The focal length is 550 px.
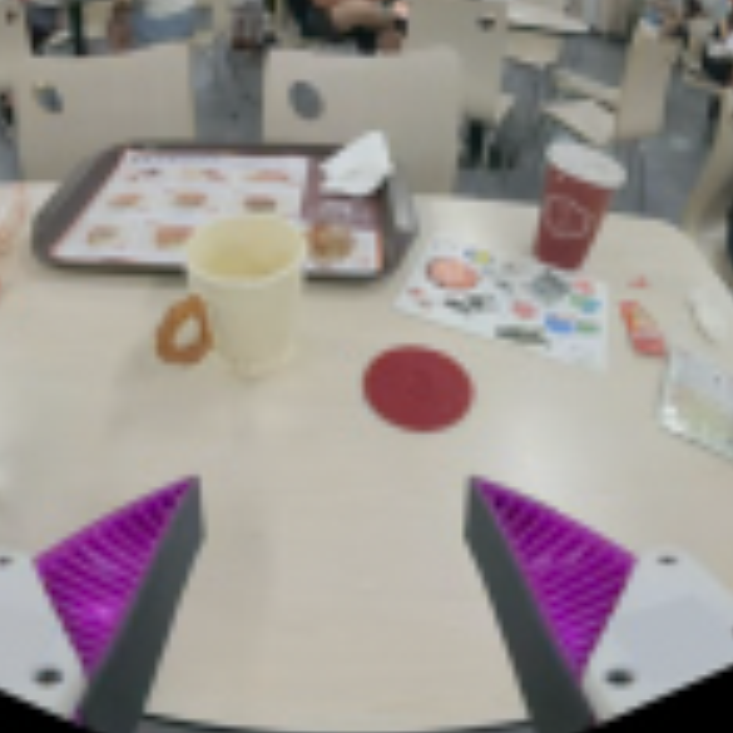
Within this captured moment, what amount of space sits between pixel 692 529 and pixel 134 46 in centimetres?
292.8

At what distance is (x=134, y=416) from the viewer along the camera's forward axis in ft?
1.30

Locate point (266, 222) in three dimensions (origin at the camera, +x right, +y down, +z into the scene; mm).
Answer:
(-79, -113, 417)

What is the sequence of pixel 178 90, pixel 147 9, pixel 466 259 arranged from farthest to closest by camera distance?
1. pixel 147 9
2. pixel 178 90
3. pixel 466 259

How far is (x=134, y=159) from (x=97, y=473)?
0.49 meters

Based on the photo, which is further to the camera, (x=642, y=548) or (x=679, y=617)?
(x=642, y=548)

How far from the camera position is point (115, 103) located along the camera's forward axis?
0.78 meters

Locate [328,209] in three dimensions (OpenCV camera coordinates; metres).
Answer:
(-0.043, -0.181, 0.616)

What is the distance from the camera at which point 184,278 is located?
1.690 feet

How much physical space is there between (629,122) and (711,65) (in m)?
2.46

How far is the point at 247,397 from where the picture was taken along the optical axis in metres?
0.42

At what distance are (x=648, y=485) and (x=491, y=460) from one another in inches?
5.33

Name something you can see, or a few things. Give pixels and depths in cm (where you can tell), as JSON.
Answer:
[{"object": "red coaster", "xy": [416, 385], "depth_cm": 45.0}, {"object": "pale cup", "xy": [247, 285]}, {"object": "red cup", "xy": [579, 209], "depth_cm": 52.0}]

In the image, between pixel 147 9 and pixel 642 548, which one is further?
pixel 147 9

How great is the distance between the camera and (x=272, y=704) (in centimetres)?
26.6

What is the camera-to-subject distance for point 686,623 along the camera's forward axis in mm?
75

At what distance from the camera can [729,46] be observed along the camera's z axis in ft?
8.93

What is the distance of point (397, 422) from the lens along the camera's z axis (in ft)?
1.38
